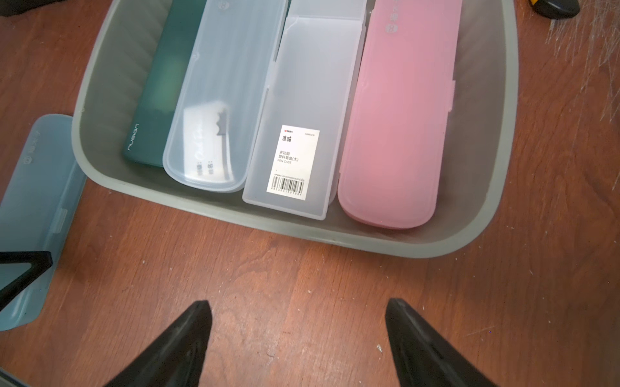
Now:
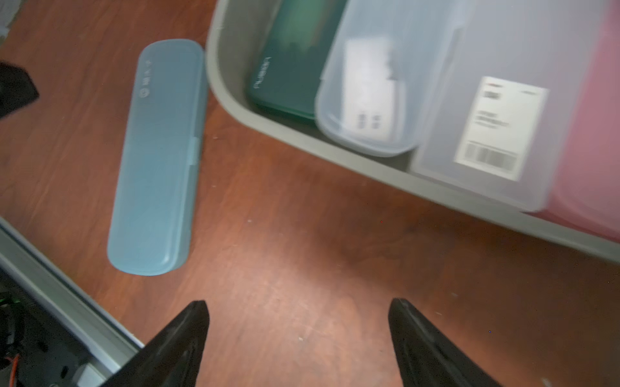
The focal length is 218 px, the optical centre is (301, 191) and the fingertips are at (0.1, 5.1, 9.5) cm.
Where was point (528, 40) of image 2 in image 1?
[310, 95]
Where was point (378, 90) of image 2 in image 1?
[210, 144]
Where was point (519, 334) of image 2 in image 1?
[357, 313]
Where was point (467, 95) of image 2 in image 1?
[274, 140]
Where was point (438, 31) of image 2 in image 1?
[255, 92]
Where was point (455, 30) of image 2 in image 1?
[266, 89]
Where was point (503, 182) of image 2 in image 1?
[297, 201]
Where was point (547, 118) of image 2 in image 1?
[322, 151]
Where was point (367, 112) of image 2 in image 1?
[202, 162]
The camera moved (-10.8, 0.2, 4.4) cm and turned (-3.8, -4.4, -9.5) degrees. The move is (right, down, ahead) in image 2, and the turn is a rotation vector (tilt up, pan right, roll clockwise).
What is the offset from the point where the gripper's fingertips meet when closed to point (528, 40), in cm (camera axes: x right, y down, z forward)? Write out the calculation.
In image 1: (310, 95)
Lens distortion: small
With the camera's turn undone = (310, 95) rotated by (3.8, 4.4, 9.5) degrees = (345, 81)
Shift in x = 345 - 528 = -183 px
Pixels from centre = 345 - 301 = 44 px
Depth = (focal length × move right - pixels from centre × move ahead) / shift = (218 × (-10.8) - 44 × 4.4) / (-183) = (-2354.4 - 193.6) / (-183) = -2548 / (-183) = 13.9 cm
Right of the camera ≈ 14.5 cm
Down from the camera ≈ -9.0 cm
From the fingertips = (right, down, depth) - fingertips = (14.5, -9.0, 13.9) - (0.1, 5.1, 9.5) = (14.4, -14.1, 4.4) cm
Would the fingertips close on that exact spot? no
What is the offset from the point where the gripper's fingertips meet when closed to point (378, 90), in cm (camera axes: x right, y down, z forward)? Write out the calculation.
In image 1: (210, 144)
Lens distortion: small
With the camera's turn undone = (210, 144) rotated by (3.8, 4.4, 9.5) degrees = (238, 117)
Shift in x = 238 - 378 = -140 px
Pixels from centre = 238 - 301 = -63 px
Depth = (focal length × move right - pixels from centre × move ahead) / shift = (218 × (-10.8) - (-63) × 4.4) / (-140) = (-2354.4 - (-277.2)) / (-140) = -2077.2 / (-140) = 14.8 cm
Right of the camera ≈ 5.2 cm
Down from the camera ≈ -6.4 cm
From the fingertips = (right, down, depth) - fingertips = (5.2, -6.4, 14.8) - (0.1, 5.1, 9.5) = (5.1, -11.5, 5.3) cm
Would the fingertips close on that exact spot? no
